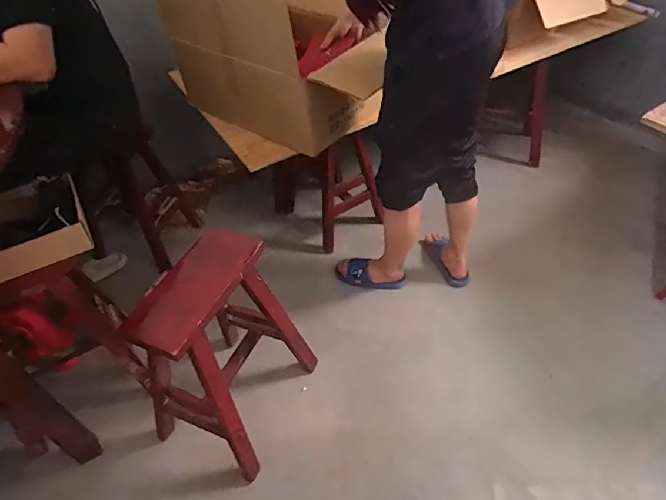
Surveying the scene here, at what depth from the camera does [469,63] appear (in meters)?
1.014

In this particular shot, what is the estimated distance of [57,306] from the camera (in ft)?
4.558

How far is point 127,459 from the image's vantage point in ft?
4.264

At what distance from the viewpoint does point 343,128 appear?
1.456 metres

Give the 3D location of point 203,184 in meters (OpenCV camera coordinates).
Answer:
(-0.658, -0.331, 2.274)

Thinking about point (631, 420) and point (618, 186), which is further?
point (618, 186)

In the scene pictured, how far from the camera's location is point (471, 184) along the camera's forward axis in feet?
4.678

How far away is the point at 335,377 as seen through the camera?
142.9 cm

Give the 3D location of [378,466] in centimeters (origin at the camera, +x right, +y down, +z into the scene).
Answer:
(12.8, 61.5, 125.7)

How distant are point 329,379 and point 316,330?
178 millimetres

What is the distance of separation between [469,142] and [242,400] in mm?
1038

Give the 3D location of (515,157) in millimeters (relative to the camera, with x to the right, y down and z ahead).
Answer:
(926, -467, 2280)

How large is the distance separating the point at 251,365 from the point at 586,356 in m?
1.071

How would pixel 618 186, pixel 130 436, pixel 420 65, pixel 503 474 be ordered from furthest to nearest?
pixel 618 186
pixel 130 436
pixel 503 474
pixel 420 65

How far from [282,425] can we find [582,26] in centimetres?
204.6

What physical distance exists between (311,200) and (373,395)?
0.982 metres

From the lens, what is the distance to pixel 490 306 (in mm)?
1602

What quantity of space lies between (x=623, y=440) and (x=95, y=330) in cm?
161.7

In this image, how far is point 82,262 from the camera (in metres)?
1.938

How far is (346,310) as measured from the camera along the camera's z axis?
1.601m

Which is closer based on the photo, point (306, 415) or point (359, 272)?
point (306, 415)

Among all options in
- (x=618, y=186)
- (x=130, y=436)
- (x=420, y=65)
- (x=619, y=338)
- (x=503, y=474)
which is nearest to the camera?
(x=420, y=65)

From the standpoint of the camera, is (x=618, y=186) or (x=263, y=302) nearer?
(x=263, y=302)
